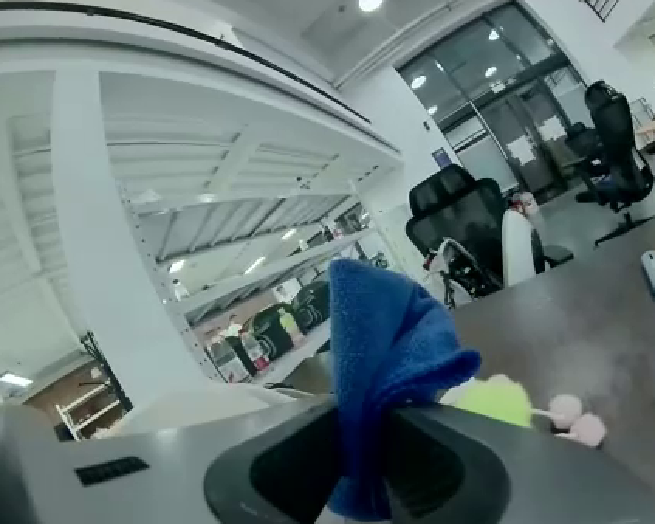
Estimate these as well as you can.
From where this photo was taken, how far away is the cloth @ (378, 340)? around 8.9 cm
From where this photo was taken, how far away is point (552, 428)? around 10.5 cm
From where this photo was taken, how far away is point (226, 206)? around 124.8 cm
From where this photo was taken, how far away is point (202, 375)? around 63.5 cm
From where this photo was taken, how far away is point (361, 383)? around 8.3 cm
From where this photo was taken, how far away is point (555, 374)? around 15.1 cm
